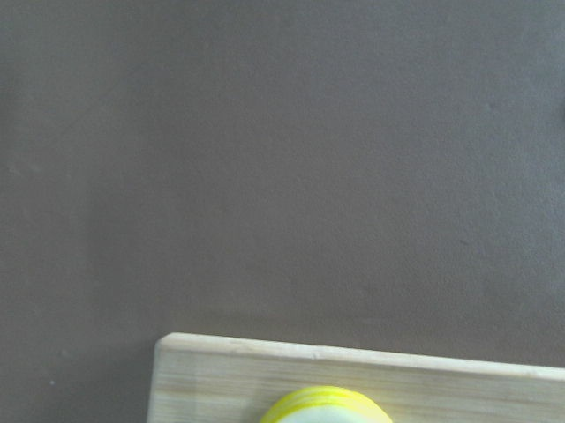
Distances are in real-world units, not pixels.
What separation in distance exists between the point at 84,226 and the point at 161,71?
0.083 m

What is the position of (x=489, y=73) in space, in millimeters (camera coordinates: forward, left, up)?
(188, -95, 63)

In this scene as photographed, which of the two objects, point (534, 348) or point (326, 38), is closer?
point (534, 348)

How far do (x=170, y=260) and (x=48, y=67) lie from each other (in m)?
0.116

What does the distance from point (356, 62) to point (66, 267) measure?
0.167 m

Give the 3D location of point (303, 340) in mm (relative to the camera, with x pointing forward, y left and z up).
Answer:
(179, -9, -57)

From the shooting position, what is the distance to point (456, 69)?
0.189m

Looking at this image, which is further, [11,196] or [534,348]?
[11,196]

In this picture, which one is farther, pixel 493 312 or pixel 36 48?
pixel 36 48

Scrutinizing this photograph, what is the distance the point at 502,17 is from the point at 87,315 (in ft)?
0.780

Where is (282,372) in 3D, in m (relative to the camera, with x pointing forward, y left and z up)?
(0.162, 0.000, -0.064)

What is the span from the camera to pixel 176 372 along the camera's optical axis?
0.164 meters

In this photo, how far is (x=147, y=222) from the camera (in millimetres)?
191

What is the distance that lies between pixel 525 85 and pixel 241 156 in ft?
0.441

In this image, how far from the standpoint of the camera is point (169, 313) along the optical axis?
0.185 meters

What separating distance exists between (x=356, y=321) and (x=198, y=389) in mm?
72

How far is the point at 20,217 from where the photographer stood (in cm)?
19.5

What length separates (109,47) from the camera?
0.203m

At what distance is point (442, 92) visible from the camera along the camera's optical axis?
0.188 metres

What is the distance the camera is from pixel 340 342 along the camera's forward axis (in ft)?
0.585

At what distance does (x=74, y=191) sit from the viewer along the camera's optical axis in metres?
0.195
